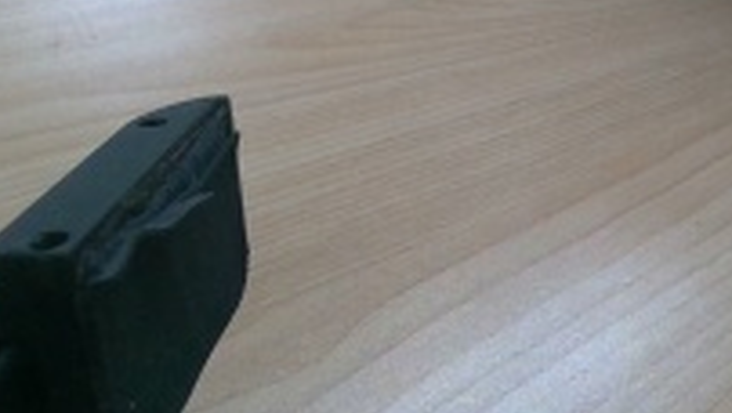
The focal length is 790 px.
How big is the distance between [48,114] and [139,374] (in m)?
0.18

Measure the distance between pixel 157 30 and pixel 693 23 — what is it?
0.666 feet

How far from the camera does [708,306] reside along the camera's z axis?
0.678 ft

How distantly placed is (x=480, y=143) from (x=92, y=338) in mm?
184

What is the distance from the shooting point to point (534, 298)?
0.21 meters

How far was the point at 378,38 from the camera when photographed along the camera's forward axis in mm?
275

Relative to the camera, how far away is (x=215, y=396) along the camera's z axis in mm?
184

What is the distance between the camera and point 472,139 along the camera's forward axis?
245mm

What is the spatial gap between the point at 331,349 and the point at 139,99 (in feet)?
0.34

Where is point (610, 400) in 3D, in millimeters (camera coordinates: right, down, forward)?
(60, 47, 187)

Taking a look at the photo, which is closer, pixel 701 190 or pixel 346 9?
pixel 701 190

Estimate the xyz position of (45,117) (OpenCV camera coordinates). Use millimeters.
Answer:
(-90, -26, 239)

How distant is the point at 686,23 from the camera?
11.77 inches

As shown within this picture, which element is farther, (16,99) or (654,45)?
(654,45)

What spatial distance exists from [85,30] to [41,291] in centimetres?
21.3

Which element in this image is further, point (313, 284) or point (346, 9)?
point (346, 9)

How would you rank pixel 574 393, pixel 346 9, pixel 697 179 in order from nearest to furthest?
pixel 574 393
pixel 697 179
pixel 346 9

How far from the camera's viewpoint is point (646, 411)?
0.609 feet

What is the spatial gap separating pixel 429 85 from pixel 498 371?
0.11 meters

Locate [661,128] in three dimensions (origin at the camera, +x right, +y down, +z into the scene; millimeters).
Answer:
(100, -26, 255)

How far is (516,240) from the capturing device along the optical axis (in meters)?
0.22

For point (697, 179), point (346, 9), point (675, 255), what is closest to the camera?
point (675, 255)

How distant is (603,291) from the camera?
0.21 m
